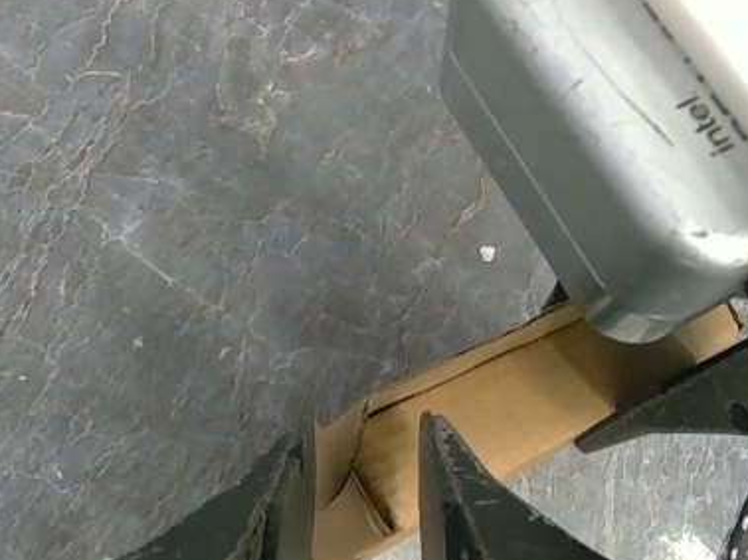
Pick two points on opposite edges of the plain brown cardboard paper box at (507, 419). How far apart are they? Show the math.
Physical span ≈ 3.0 cm
Edge pixels: (467, 351), (532, 462)
Span in pixels = sqrt((532 - 467)^2 + (462 - 351)^2) = 129 px
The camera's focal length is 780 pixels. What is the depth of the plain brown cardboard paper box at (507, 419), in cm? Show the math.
Distance = focal length * physical span / span in pixels = 780 * 3.0 / 129 = 18.1 cm
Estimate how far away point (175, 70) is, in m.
0.267
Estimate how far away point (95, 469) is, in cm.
22.0
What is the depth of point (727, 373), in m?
0.149
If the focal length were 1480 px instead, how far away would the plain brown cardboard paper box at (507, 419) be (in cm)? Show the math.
Distance = focal length * physical span / span in pixels = 1480 * 3.0 / 129 = 34.4 cm
